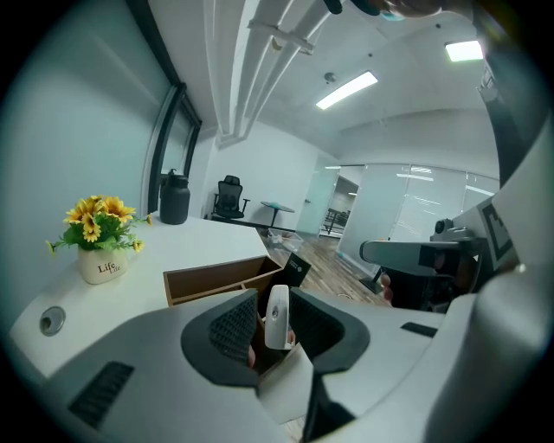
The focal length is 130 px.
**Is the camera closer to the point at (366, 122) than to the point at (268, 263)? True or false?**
false

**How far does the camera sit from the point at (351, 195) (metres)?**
3.9 m

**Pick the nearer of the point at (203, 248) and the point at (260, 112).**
the point at (203, 248)

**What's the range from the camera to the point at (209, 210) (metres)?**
2.8 m

